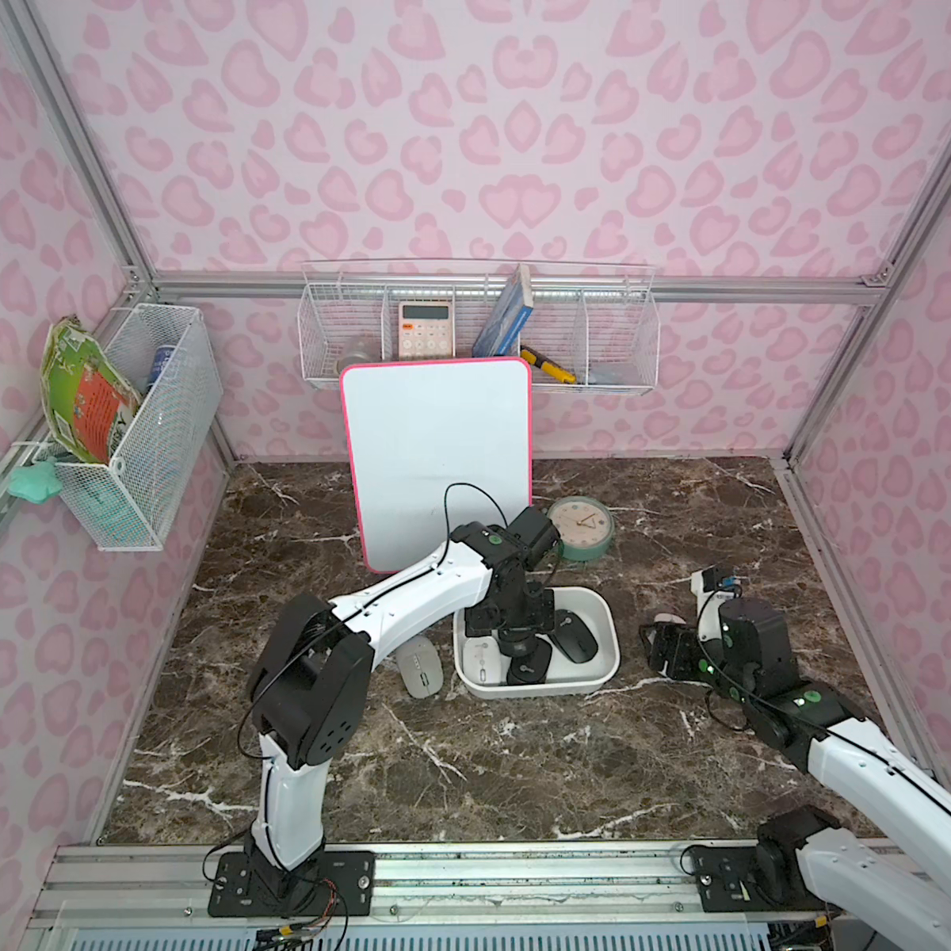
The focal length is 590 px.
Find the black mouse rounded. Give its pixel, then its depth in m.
(571, 636), 0.948 m
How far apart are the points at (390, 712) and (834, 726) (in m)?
0.59
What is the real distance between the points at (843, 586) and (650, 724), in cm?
47.6
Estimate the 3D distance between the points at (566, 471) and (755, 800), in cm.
65.2
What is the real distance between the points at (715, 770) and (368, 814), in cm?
48.7
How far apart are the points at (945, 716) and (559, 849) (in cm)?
62.4
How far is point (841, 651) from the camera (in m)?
0.95
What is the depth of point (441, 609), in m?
0.60
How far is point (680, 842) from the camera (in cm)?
78.6
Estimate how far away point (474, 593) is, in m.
0.63
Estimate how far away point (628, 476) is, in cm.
120.3
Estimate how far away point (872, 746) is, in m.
0.54
